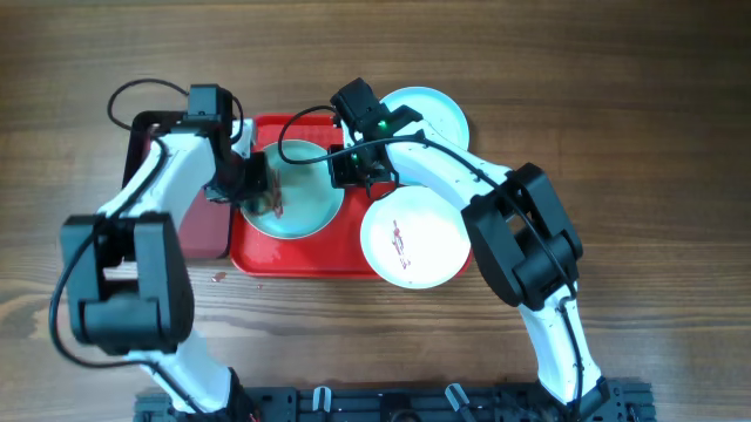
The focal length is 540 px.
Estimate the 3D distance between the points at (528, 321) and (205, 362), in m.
0.376
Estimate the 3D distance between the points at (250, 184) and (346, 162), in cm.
15.2
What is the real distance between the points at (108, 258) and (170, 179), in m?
0.096
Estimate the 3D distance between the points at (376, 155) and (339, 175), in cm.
15.5
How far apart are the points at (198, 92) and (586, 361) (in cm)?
60.5
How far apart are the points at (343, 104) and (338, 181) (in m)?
0.128
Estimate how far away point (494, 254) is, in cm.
52.3
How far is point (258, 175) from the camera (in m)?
0.818
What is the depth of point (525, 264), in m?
0.539
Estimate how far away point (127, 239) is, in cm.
49.1
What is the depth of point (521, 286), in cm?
53.6
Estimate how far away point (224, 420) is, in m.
0.684
